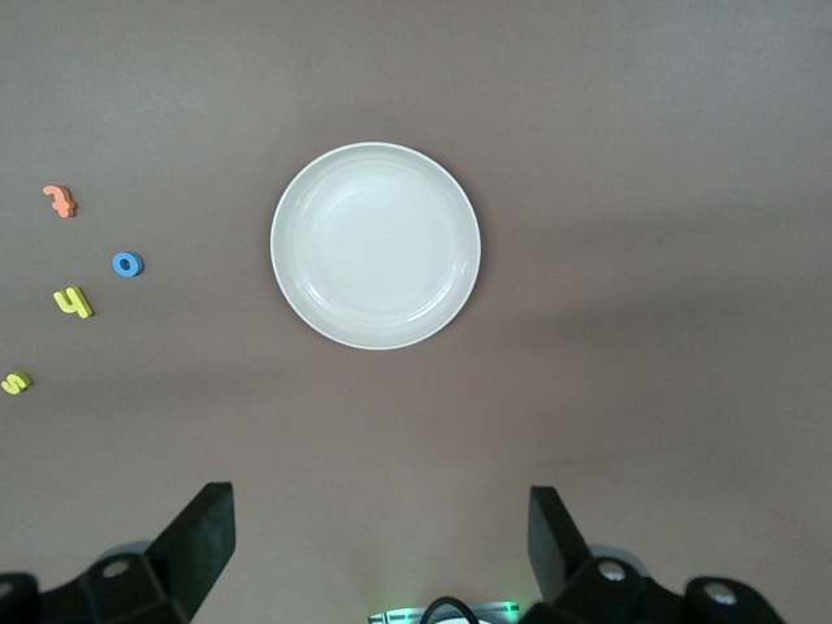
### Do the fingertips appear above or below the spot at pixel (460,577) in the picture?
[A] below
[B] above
[B] above

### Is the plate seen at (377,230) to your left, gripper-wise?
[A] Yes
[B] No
[A] Yes

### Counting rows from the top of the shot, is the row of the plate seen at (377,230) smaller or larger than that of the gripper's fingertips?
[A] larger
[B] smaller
[B] smaller

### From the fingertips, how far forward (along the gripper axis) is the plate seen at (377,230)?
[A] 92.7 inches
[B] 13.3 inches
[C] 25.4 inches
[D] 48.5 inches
[B] 13.3 inches

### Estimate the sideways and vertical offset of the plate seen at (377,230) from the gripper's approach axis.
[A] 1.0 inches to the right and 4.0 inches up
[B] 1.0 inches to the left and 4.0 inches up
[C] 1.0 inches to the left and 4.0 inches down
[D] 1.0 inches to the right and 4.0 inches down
[B] 1.0 inches to the left and 4.0 inches up

